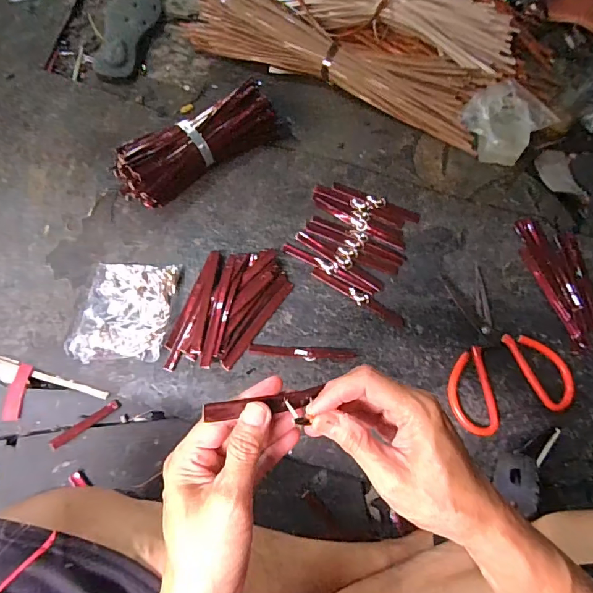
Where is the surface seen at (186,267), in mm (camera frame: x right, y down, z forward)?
(-154, -41, 602)

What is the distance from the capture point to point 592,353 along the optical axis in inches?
22.00

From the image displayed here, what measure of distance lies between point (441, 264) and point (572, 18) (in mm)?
624

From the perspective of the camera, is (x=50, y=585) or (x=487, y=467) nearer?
(x=50, y=585)

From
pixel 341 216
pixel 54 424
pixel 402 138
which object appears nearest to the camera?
pixel 54 424

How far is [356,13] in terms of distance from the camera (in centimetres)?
73.2

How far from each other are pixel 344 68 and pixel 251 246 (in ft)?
1.194

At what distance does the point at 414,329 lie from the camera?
583 mm

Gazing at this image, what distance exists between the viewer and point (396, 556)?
46.6 centimetres

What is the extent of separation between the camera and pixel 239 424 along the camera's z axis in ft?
0.946

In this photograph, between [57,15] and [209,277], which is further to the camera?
[57,15]

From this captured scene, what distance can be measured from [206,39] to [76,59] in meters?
0.230

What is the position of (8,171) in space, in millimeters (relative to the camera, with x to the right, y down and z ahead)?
(-435, -189, 645)

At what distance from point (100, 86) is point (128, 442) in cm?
58.8

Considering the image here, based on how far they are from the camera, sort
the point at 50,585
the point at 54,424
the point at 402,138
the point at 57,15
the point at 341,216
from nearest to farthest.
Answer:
the point at 50,585 → the point at 54,424 → the point at 341,216 → the point at 402,138 → the point at 57,15

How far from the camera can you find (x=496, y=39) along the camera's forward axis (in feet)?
2.428

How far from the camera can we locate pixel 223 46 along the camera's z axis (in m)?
0.761

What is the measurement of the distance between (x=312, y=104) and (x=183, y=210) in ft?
0.999

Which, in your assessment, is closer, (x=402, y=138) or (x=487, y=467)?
(x=487, y=467)

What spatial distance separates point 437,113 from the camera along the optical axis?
721 millimetres

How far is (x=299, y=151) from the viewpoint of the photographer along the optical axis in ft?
2.250

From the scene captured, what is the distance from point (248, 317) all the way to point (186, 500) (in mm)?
320

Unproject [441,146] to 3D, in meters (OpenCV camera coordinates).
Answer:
(0.241, -0.251, 0.712)
